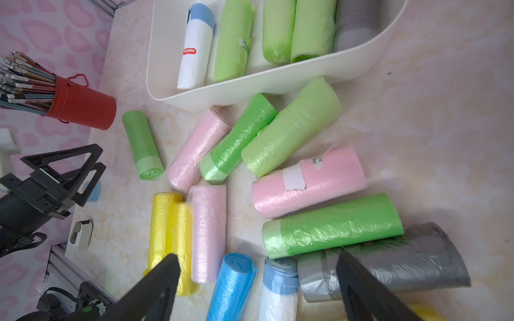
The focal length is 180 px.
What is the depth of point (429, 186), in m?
0.196
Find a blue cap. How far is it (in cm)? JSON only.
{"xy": [200, 12], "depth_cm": 31.5}
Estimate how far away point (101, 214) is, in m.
0.460
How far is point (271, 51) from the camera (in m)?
0.253
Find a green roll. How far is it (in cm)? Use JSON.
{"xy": [363, 220], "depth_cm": 18.6}
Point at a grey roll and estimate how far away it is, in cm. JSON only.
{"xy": [415, 261], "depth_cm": 16.4}
